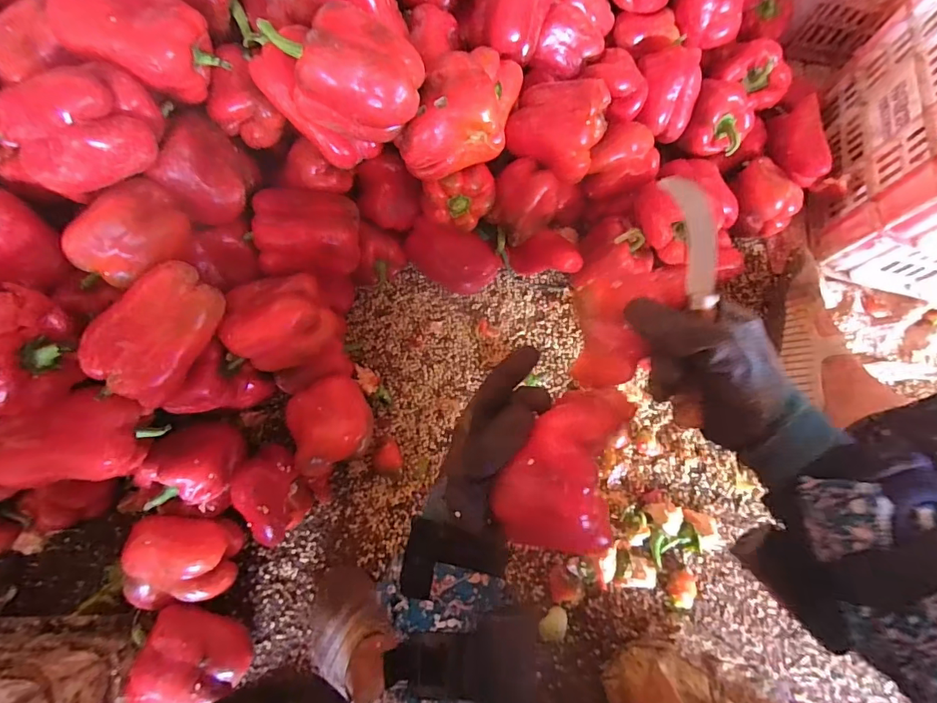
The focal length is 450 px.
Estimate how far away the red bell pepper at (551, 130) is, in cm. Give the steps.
Opposite edges: (505, 130), (606, 130)
Actual size ≈ 11.5 cm
Apparent size = 606 − 505 = 101 px
Depth = focal length × actual size ÷ apparent size = 450 × 11.5 ÷ 101 = 51.2 cm
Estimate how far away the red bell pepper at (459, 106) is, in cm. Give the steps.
Opposite edges: (489, 47), (427, 181)
Actual size ≈ 14.7 cm
Apparent size = √((489 − 427)² + (181 − 47)²) = 148 px
Depth = focal length × actual size ÷ apparent size = 450 × 14.7 ÷ 148 = 44.7 cm
